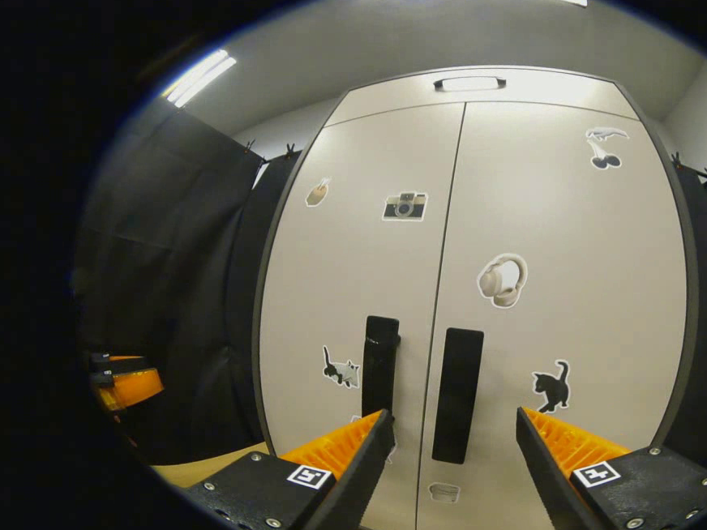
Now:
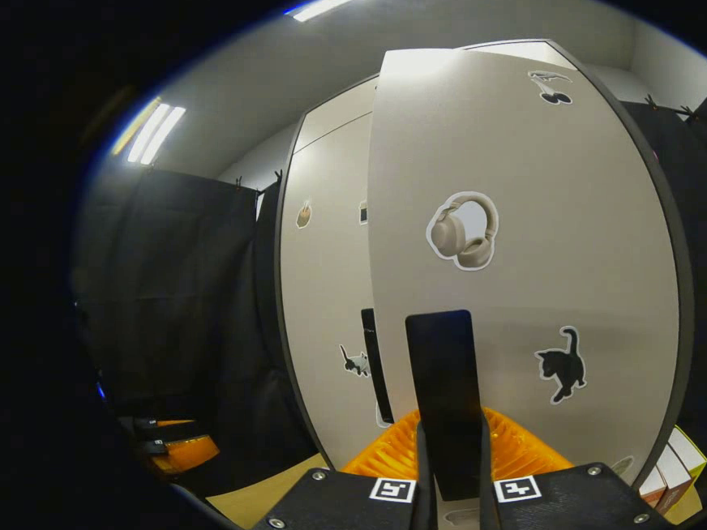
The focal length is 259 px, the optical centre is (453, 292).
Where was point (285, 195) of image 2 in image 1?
[299, 171]
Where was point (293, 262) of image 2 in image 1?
[289, 244]
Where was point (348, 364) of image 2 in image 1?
[328, 369]
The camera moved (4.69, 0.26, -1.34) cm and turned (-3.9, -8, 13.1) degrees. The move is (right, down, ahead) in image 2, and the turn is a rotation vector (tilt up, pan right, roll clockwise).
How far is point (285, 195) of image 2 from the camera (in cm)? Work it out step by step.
Match in image 1: (299, 171)
Lens distortion: too large to triangulate
Estimated depth ≈ 36.1 cm
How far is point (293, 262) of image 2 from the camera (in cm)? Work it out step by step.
Match in image 1: (289, 244)
Lens distortion: too large to triangulate
Estimated depth ≈ 33.8 cm
